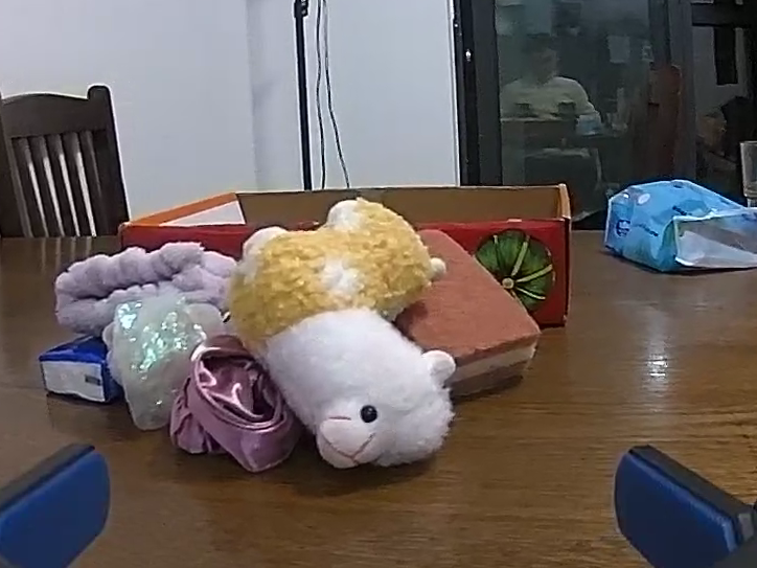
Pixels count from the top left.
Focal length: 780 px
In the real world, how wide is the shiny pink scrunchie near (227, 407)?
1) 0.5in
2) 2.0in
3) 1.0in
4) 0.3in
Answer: 2
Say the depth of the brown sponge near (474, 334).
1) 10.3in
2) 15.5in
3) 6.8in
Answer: 2
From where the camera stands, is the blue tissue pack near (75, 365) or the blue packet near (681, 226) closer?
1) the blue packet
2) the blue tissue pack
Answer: 2
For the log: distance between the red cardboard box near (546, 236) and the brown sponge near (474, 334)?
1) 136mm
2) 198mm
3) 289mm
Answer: 1
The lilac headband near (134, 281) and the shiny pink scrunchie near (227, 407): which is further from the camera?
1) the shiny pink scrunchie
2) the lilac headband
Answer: 2
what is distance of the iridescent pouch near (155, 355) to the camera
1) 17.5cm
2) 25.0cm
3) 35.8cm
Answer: 3
